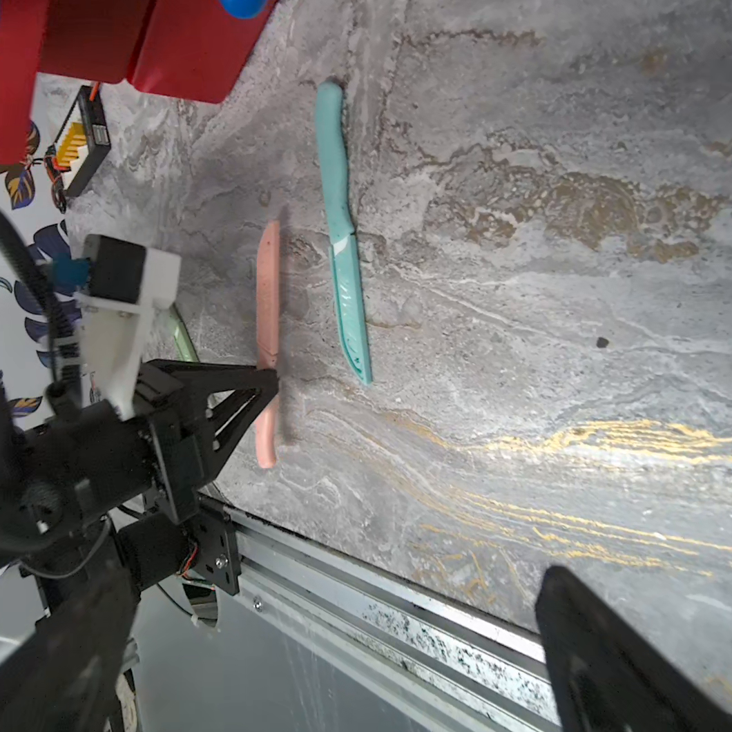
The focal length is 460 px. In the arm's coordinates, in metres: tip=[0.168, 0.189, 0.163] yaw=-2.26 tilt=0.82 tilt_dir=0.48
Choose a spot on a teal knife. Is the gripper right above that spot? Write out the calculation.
Teal knife: at (344, 262)
Where the gripper would land: (586, 410)
Gap right in the picture: about -0.141 m
Gap up in the picture: about 0.058 m
Picture right, in the arm's axes = (cos(yaw), sin(yaw)) = (cos(-2.26), sin(-2.26)) = (-0.636, -0.772)
Picture up, in the arm's axes = (-sin(yaw), cos(yaw)) = (0.772, -0.636)
Move = gap right * picture right + gap up * picture up = -0.141 * (-0.636, -0.772) + 0.058 * (0.772, -0.636) = (0.134, 0.072) m
New position = tip + move = (0.168, 0.189) + (0.134, 0.072) = (0.302, 0.261) m
Distance to move = sqrt(0.134^2 + 0.072^2) = 0.152 m
Lined up (within 0.02 m)? 0.152 >= 0.02, so no
